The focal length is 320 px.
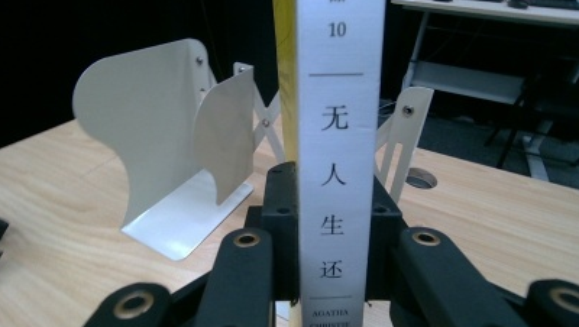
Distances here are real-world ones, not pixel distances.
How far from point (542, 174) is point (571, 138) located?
430mm

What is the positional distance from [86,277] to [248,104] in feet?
0.749

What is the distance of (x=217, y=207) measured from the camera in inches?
14.51

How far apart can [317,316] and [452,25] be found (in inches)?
78.90

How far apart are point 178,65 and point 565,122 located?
63.87 inches

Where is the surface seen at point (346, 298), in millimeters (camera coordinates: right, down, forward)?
(14, 33, 75)

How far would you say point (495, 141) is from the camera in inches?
70.78

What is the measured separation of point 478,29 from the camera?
65.09 inches

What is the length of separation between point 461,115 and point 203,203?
80.45 inches

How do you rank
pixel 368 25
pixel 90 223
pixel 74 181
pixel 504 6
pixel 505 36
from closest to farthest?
pixel 368 25, pixel 90 223, pixel 74 181, pixel 504 6, pixel 505 36

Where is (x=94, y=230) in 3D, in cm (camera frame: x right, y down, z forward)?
(-20.8, 7.2, 33.3)

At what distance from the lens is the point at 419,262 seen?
63 mm

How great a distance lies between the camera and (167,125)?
0.354 m

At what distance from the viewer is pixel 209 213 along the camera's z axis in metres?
0.359

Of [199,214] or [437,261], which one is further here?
[199,214]

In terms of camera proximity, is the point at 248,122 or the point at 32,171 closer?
the point at 248,122

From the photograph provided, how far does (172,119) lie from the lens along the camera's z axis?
358mm

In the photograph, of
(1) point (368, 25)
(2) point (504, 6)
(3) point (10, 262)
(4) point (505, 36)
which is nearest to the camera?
(1) point (368, 25)

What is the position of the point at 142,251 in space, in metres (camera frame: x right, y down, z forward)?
(-0.147, 0.088, 0.314)

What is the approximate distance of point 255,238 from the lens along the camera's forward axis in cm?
7.3

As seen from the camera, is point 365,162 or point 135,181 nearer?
point 365,162

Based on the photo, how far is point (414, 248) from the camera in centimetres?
6.8

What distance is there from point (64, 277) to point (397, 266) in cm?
32.6
